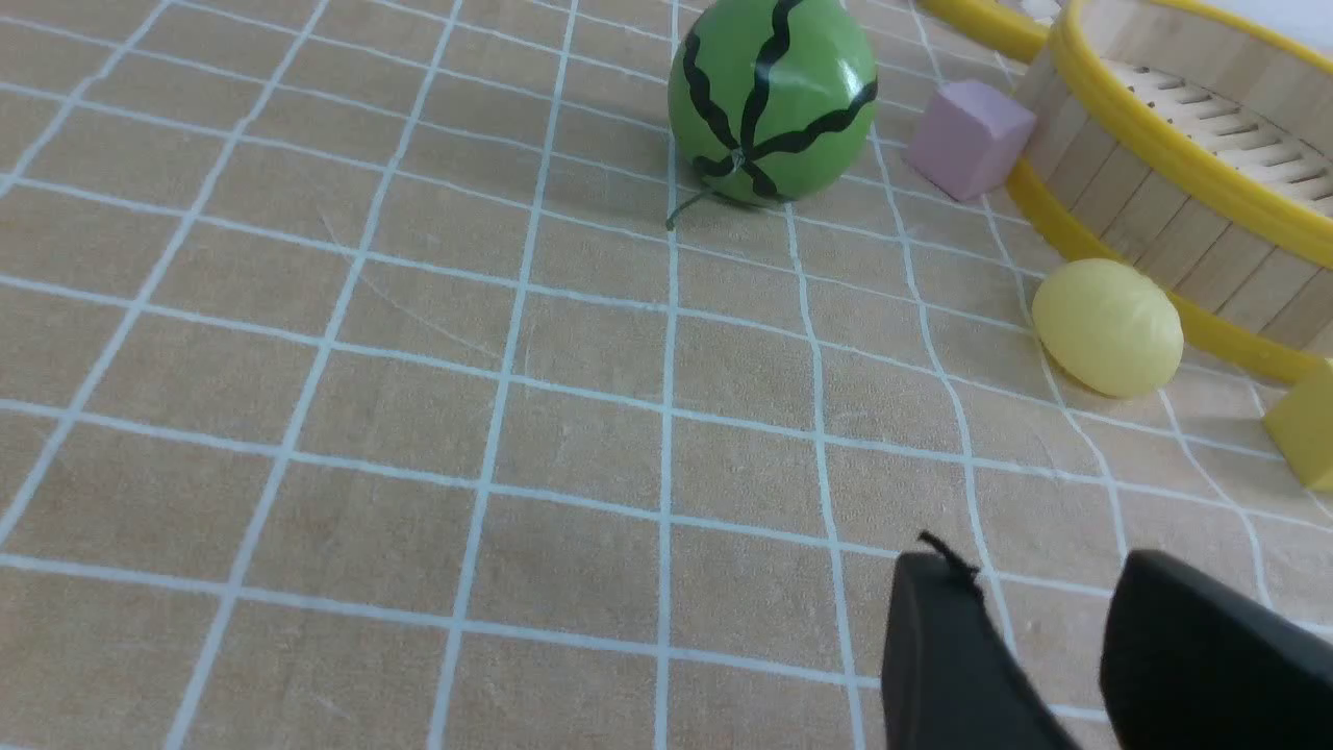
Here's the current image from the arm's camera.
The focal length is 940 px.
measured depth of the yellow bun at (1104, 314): 33 cm.
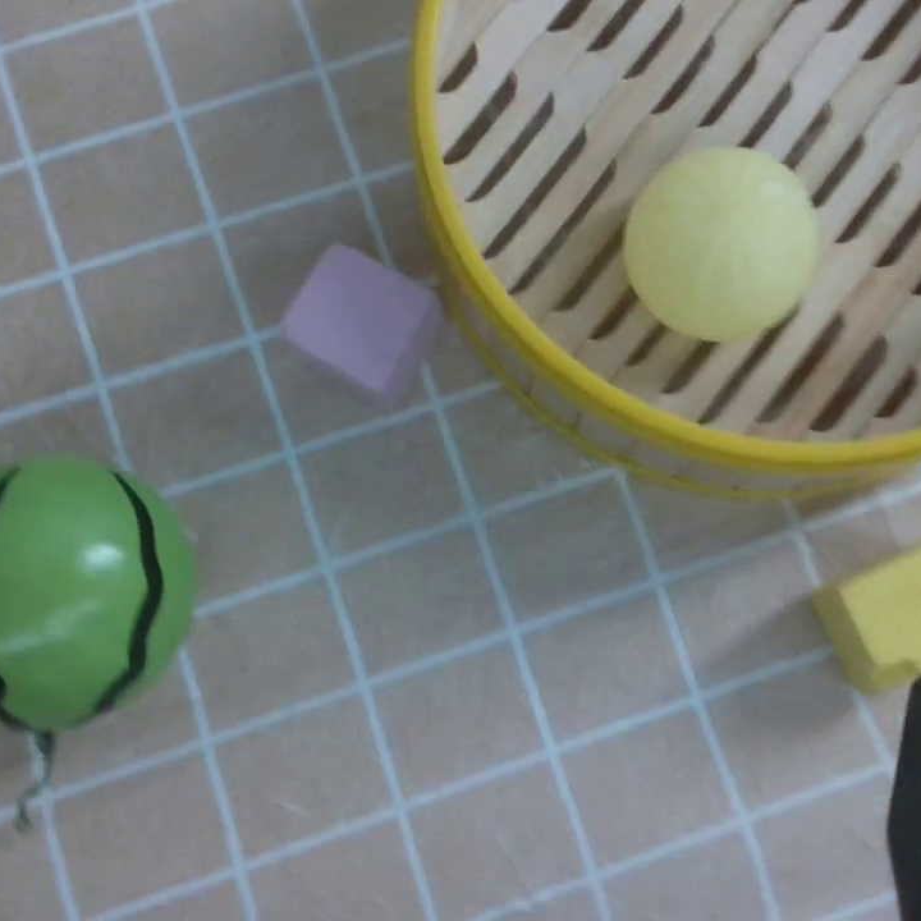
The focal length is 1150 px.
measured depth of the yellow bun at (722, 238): 31 cm.
